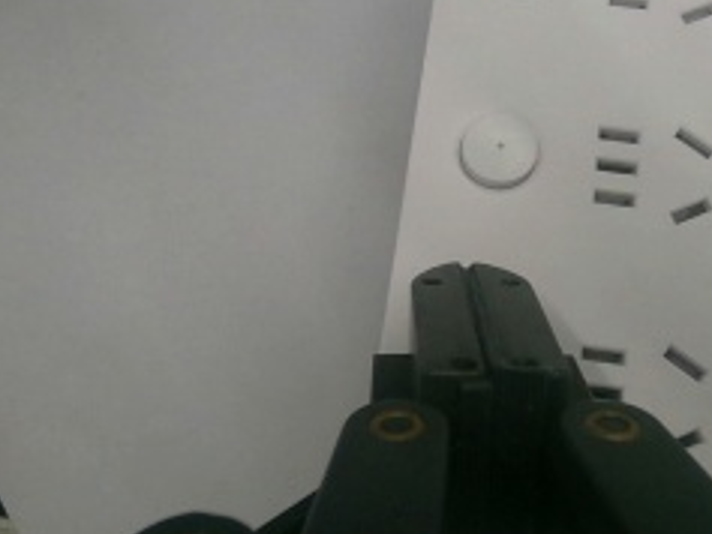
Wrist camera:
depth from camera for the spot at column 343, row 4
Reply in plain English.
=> Estimated at 17.0cm.
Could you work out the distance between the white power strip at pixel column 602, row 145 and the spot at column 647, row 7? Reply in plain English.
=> Around 3.2cm, point to point.
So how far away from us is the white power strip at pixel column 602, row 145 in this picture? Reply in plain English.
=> It's about 12.1cm away.
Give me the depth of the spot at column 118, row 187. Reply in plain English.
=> Its depth is about 16.1cm.
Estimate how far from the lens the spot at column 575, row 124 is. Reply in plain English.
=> Approximately 12.3cm.
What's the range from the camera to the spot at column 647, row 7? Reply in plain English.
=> I'd estimate 12.8cm.
